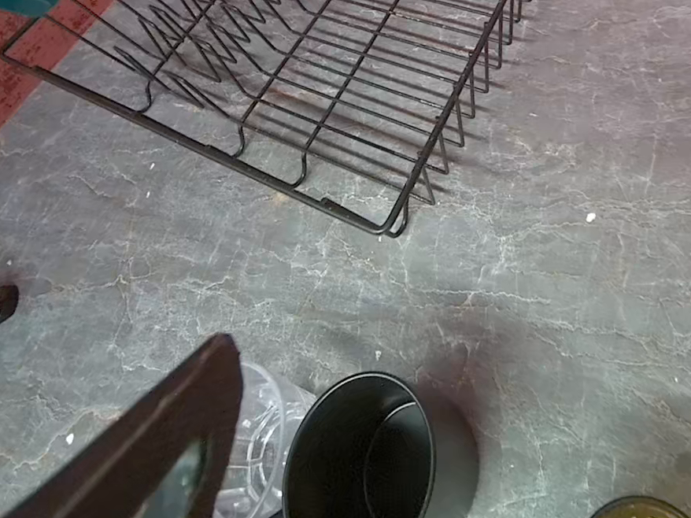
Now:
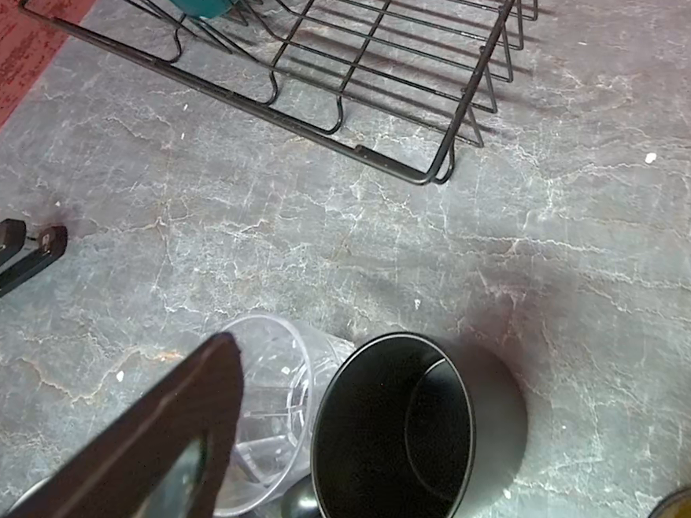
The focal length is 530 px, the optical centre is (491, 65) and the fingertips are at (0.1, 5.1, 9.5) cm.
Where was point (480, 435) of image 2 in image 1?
[438, 470]
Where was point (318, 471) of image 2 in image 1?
[289, 507]
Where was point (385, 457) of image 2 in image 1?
[345, 501]
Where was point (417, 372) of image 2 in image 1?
[377, 420]
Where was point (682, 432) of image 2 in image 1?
[616, 464]
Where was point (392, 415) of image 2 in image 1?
[352, 462]
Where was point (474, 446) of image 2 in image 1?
[433, 480]
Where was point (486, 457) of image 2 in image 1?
[442, 493]
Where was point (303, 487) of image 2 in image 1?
out of view
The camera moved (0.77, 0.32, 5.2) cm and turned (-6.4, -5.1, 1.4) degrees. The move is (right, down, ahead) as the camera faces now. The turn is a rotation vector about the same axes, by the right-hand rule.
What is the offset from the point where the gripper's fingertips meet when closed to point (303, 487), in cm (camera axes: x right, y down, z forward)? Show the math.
Same point in image 1: out of view, so can't triangulate
Depth: about 26.1 cm
Right of the camera: about -9.3 cm
Down from the camera: about 19.4 cm
Offset = (right, down, depth) - fingertips = (-9.3, 19.4, 26.1) - (0.1, 5.1, 9.5) = (-9.4, 14.3, 16.6) cm
Is that point where the fingertips would close? no
